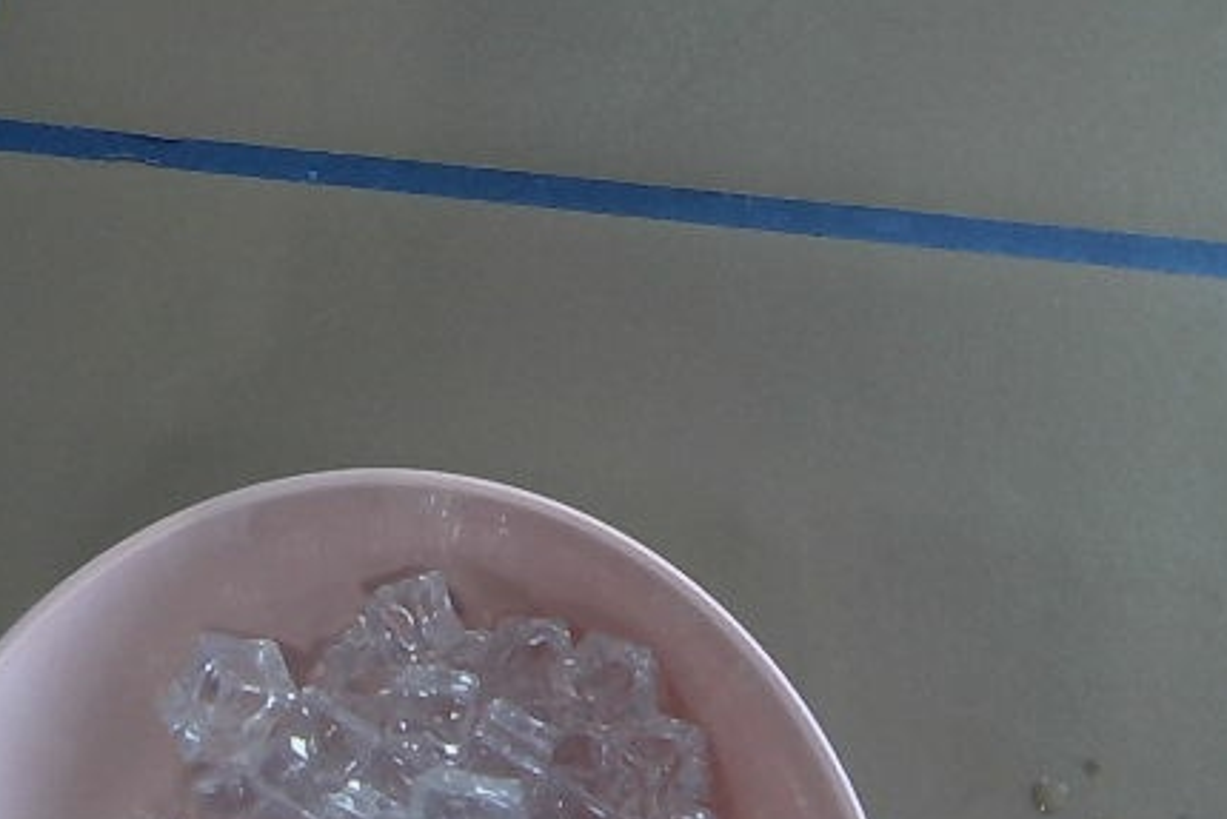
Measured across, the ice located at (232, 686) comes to 32 millimetres.
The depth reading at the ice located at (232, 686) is 322 millimetres.
